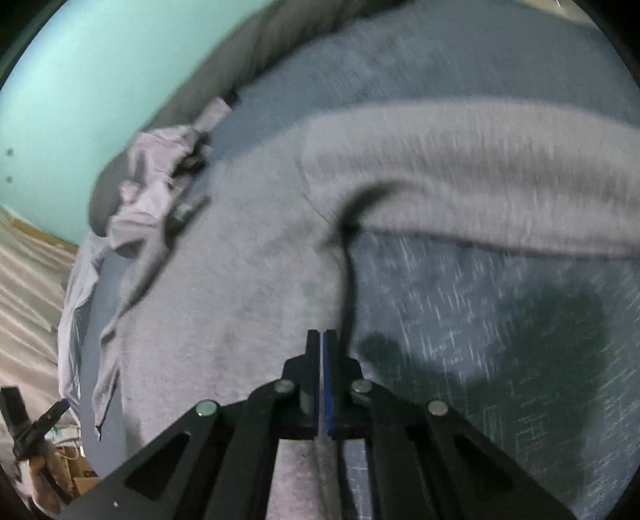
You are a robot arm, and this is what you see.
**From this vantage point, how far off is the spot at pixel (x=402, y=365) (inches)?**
5.0in.

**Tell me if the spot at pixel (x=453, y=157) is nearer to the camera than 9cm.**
No.

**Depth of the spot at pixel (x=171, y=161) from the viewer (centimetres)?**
58.1cm.

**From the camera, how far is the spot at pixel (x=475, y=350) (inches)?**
4.2in.

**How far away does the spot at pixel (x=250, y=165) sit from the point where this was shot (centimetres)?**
27.4cm.

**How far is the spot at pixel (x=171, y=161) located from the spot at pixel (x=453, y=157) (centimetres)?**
73.6cm.

